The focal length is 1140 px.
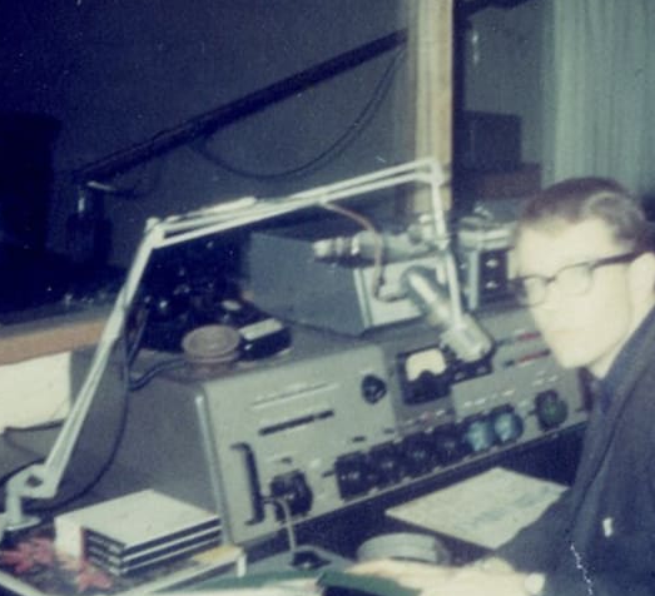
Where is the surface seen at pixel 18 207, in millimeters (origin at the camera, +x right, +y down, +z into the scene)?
(-833, -248, 3132)

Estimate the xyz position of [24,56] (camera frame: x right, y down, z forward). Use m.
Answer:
(-1.66, -1.33, 6.30)

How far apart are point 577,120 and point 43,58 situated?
12.4 ft

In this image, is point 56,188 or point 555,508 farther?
point 56,188

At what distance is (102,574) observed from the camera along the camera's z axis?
1662 millimetres

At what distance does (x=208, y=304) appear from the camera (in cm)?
209

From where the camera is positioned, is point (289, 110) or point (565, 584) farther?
point (289, 110)

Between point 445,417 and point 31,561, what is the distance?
2.44ft

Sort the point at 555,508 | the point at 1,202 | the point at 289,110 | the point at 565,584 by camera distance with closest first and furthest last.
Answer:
the point at 565,584, the point at 555,508, the point at 1,202, the point at 289,110

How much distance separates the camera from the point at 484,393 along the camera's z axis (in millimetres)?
2129

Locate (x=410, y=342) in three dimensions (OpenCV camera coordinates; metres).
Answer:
(0.15, 0.08, 2.04)

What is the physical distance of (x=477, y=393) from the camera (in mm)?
2120

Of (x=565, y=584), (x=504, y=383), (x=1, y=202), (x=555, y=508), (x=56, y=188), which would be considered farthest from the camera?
(x=56, y=188)

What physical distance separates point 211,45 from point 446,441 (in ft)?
11.9

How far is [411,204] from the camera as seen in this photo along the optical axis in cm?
289

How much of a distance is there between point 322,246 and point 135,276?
0.46 metres

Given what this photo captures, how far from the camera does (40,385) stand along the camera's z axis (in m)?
2.33

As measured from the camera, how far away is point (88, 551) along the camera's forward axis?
171cm

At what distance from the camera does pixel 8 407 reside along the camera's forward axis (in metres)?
2.30

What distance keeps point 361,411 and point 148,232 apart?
48cm

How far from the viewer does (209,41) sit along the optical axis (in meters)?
5.28

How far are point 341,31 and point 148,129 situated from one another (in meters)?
1.45

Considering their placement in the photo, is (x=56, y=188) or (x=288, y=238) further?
(x=56, y=188)
